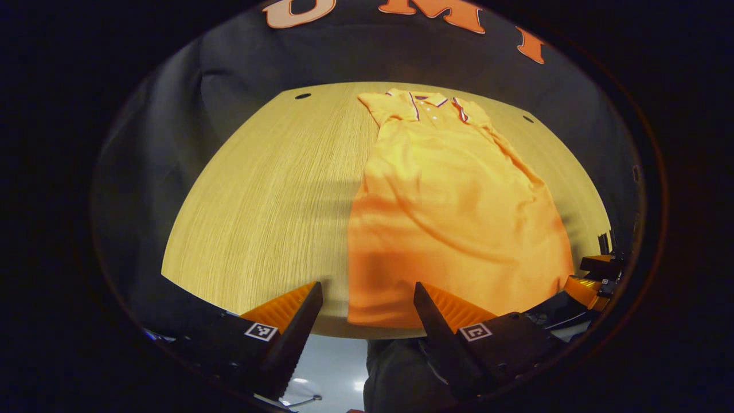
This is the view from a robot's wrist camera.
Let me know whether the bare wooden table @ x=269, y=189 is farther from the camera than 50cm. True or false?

false

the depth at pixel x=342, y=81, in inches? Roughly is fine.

21in

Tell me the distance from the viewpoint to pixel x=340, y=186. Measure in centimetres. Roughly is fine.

24cm

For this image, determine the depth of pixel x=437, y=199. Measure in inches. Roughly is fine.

8in

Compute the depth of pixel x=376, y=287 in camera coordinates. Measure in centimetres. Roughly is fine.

17cm

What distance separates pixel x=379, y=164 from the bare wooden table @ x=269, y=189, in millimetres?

165mm

